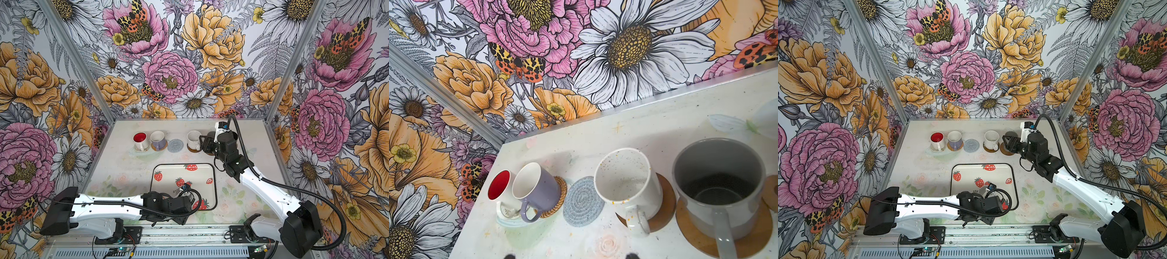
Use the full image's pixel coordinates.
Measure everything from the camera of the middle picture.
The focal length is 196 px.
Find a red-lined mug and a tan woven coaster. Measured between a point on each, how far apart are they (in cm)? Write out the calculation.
Red-lined mug: at (501, 187), depth ≈ 53.2 cm
Tan woven coaster: at (562, 190), depth ≈ 48.9 cm
Difference across the image ≈ 16.8 cm
Depth difference = 53.2 - 48.9 = 4.3 cm
Total distance = √(difference across the image² + depth difference²) = √(16.8² + 4.3²) = 17.3 cm
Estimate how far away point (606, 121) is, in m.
0.544
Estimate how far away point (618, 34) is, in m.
0.417
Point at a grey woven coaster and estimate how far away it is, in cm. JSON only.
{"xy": [580, 201], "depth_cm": 44.0}
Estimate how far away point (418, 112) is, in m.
0.660
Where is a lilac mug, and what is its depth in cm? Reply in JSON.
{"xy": [538, 191], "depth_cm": 42.4}
